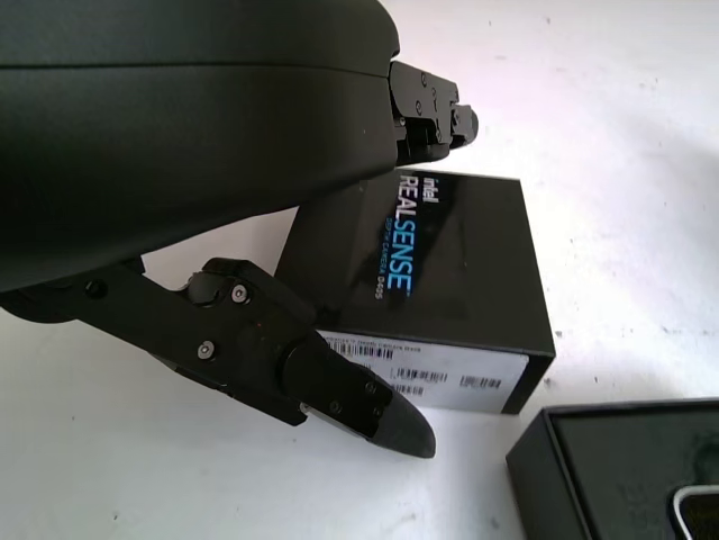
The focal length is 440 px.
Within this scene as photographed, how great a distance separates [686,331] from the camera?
0.636ft

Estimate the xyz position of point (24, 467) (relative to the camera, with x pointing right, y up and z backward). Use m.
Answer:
(-0.113, -0.068, -0.148)

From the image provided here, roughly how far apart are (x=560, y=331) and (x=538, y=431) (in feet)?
0.238

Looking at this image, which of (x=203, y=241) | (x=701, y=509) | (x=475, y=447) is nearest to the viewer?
(x=701, y=509)

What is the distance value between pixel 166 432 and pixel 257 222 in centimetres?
11.0

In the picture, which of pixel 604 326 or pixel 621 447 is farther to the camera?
pixel 604 326

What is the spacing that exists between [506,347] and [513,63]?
1.071 ft

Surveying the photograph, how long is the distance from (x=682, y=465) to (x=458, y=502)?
65mm

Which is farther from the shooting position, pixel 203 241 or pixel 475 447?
pixel 203 241

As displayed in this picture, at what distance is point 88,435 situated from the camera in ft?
0.508

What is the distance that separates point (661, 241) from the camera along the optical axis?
23.2cm

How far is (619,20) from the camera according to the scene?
44.5 centimetres

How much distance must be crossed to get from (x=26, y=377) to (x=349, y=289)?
0.437 ft

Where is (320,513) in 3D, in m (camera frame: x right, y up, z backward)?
(-0.012, -0.080, -0.141)

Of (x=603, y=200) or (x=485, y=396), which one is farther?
(x=603, y=200)

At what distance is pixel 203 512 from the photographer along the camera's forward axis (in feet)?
0.461

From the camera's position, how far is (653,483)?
0.386ft

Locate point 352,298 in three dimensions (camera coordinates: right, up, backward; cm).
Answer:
(-0.2, -1.0, -14.0)

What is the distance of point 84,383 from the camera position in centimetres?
16.8

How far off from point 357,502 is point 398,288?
7.1 centimetres

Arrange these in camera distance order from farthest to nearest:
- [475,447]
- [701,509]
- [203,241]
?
[203,241] > [475,447] > [701,509]

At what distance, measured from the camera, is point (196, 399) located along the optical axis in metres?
0.165

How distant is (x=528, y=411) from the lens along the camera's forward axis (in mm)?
168
